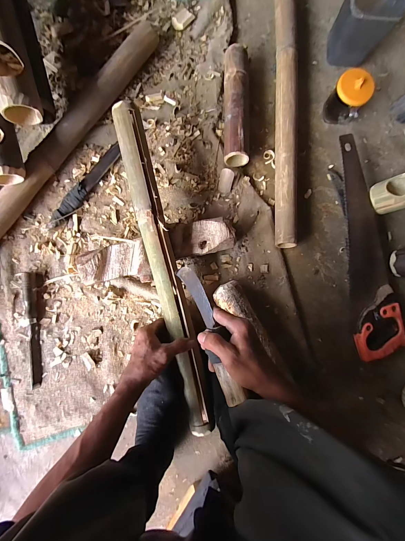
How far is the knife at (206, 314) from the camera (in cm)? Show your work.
Edge pixels: (189, 267), (240, 403)
Actual span across the view ≈ 23.6 cm
Apparent span = √((240 − 189)² + (403 − 267)²) = 145 px
Focal length ≈ 240 px
Depth = focal length × actual span / apparent span = 240 × 23.6 / 145 = 39.1 cm
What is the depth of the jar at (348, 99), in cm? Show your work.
Edge pixels: (364, 69), (332, 124)
Actual span across the view ≈ 14.9 cm
Apparent span = √((364 − 332)² + (124 − 69)²) = 64 px
Depth = focal length × actual span / apparent span = 240 × 14.9 / 64 = 55.9 cm
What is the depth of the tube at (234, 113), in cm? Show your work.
Edge pixels: (236, 43), (236, 167)
Actual span across the view ≈ 29.2 cm
Apparent span = 167 − 43 = 124 px
Depth = focal length × actual span / apparent span = 240 × 29.2 / 124 = 56.5 cm
